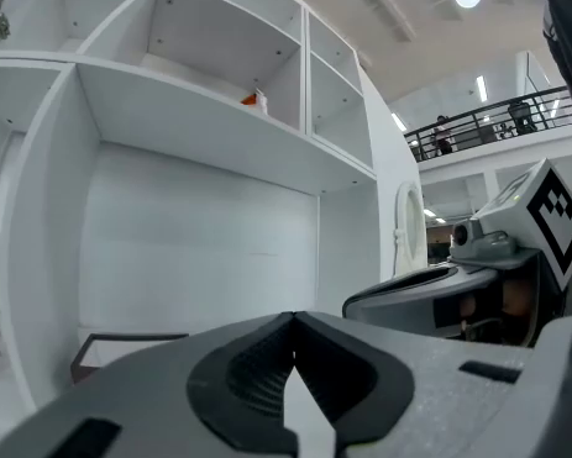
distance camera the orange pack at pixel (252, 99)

around 30.9 centimetres

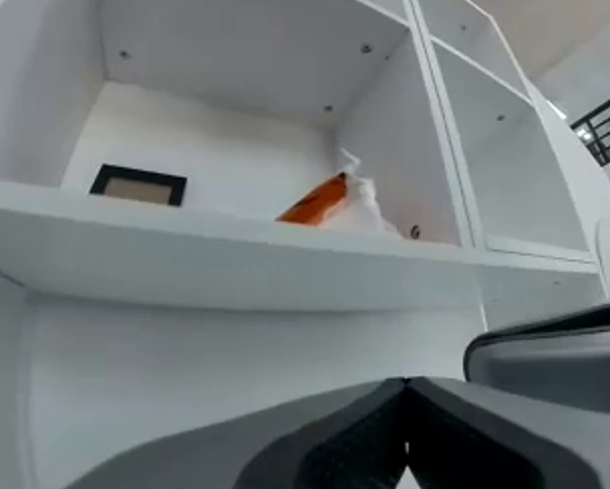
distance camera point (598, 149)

around 251.9 centimetres

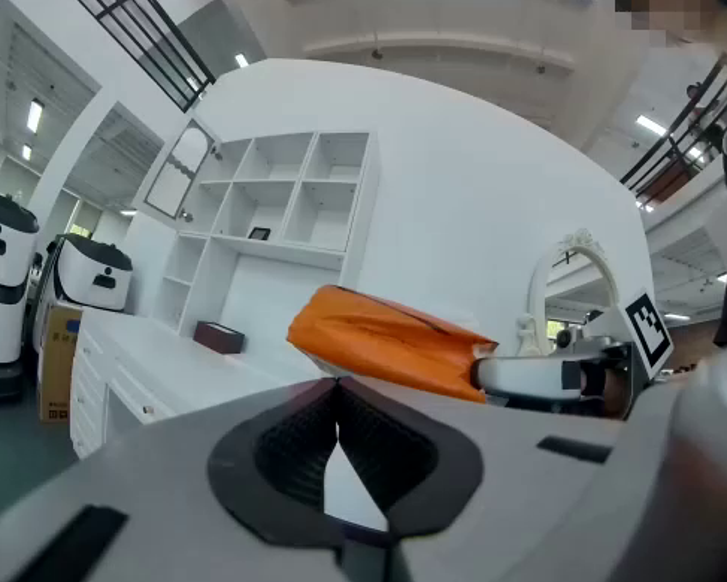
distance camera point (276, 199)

around 109.4 centimetres

